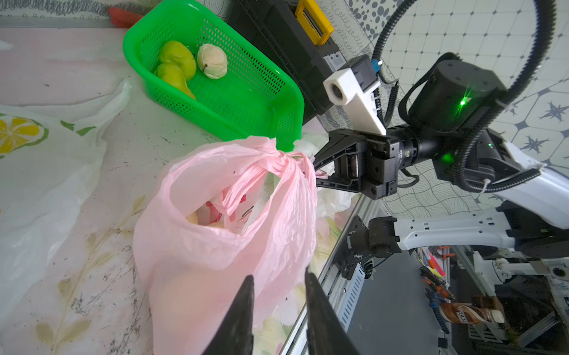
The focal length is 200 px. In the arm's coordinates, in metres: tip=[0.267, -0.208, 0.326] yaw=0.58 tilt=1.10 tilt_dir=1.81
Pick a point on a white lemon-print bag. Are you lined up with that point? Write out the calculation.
White lemon-print bag: pixel (52, 143)
Where the gripper would land if lowered straight down: (172, 292)
Error right in the image ≈ -0.189 m
Error up in the image ≈ 0.153 m
Image right, in the arm's axes = (cos(yaw), sin(yaw)) = (cos(0.58), sin(0.58)) = (0.836, 0.548)
Image up, in the arm's axes = (-sin(yaw), cos(yaw)) = (-0.548, 0.836)
Move = error right × image right + error up × image up = -0.189 × (0.836, 0.548) + 0.153 × (-0.548, 0.836) = (-0.242, 0.024) m
Target = tip + move = (0.267, -0.208) + (-0.242, 0.024) = (0.025, -0.184) m
Distance to move = √((-0.242)² + 0.024²) = 0.243 m
Lined up (within 0.02 m)? 0.243 ≥ 0.02, so no
